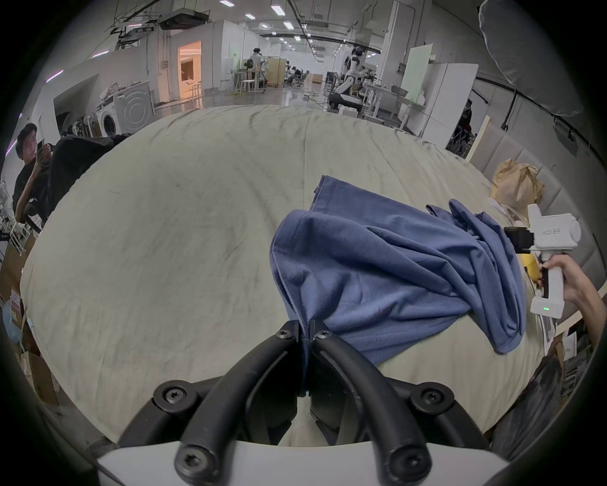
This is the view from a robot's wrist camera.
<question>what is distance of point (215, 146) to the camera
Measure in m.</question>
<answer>0.360 meters.</answer>
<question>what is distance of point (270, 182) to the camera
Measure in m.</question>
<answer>0.282 meters.</answer>
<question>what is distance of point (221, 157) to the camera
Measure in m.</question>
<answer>0.326 meters.</answer>
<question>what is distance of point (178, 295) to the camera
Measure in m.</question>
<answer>0.155 meters.</answer>
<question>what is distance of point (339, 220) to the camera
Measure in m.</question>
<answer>0.176 meters.</answer>
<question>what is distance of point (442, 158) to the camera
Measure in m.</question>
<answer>0.613 meters.</answer>
